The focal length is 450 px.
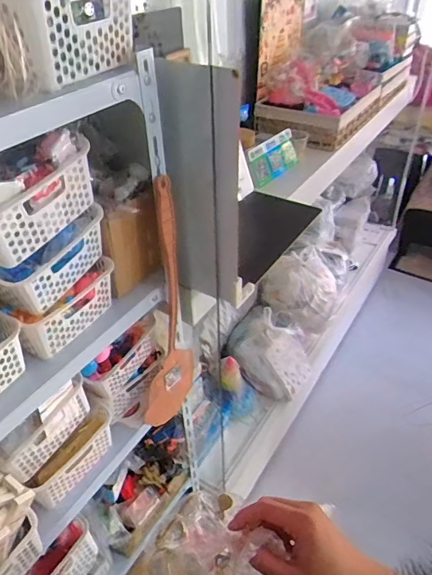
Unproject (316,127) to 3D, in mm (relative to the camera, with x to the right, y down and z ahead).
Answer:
(293, -466, 1319)

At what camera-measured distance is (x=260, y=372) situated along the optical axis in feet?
4.839

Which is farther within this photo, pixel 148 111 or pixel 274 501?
pixel 148 111

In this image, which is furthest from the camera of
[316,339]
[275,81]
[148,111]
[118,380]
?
[316,339]

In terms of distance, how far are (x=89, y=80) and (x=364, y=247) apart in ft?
5.769

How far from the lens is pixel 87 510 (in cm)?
94.2

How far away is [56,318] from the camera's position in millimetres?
640

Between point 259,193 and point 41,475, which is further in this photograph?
point 259,193

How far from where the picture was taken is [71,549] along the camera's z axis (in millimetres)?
864

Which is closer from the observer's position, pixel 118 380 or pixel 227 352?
pixel 118 380

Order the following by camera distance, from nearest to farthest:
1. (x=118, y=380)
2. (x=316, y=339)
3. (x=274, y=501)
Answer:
1. (x=274, y=501)
2. (x=118, y=380)
3. (x=316, y=339)

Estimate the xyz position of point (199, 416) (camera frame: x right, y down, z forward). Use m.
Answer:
(-0.048, 0.378, 1.334)

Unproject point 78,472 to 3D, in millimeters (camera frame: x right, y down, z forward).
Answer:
(-242, 326, 800)

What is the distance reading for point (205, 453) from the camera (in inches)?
51.30

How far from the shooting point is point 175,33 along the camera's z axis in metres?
1.005

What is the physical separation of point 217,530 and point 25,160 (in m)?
0.461

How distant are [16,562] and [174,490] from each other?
1.878ft

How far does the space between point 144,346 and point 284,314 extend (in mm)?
809

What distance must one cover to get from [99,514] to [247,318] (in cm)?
80.8

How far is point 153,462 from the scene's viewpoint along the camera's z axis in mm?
1046

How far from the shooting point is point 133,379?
878 millimetres

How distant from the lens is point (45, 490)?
29.69 inches

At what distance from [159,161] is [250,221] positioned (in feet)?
1.829
